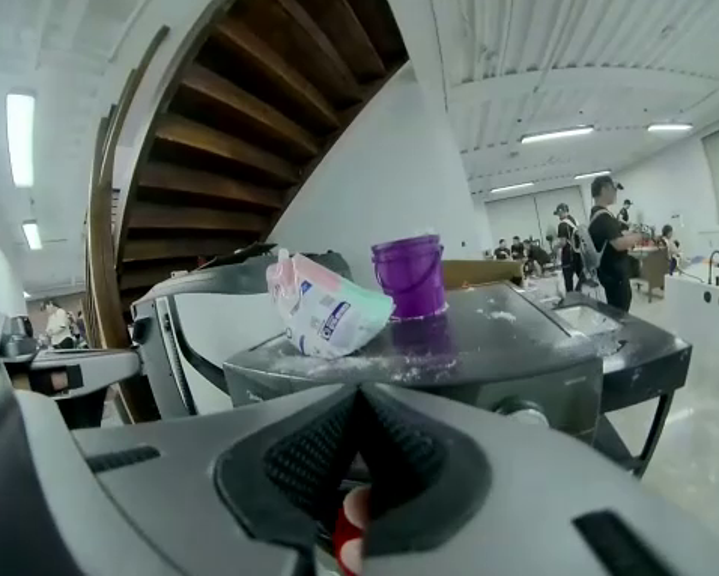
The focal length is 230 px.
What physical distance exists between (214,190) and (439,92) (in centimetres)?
194.2

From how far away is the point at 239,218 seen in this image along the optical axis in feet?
5.422

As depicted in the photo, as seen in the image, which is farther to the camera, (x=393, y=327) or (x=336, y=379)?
(x=393, y=327)

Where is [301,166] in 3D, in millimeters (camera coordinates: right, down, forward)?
(-481, -1000, 1692)

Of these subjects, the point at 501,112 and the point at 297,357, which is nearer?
the point at 297,357

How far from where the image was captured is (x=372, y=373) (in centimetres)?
26.9

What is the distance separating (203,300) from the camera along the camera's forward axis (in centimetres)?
59.2

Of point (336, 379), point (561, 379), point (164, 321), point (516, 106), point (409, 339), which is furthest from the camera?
point (516, 106)

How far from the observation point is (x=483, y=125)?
2324 mm

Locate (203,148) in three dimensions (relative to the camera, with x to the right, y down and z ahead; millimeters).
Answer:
(-823, -724, 932)

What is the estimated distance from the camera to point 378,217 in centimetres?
162.1

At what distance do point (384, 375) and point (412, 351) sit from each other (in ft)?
0.230

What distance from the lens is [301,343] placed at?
367 mm

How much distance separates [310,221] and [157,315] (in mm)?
1359

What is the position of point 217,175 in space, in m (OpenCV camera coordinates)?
(-0.927, -0.721, 1.233)

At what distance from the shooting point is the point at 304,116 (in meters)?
1.289

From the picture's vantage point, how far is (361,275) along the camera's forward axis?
174.2 cm

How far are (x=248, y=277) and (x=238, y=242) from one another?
1457 millimetres

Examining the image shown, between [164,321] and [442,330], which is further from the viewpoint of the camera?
[164,321]

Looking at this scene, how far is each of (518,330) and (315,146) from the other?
5.908 ft

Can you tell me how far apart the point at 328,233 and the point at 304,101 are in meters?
0.961

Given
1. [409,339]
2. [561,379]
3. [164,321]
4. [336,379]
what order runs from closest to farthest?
[561,379] → [336,379] → [409,339] → [164,321]

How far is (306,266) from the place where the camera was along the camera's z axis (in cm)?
41.0
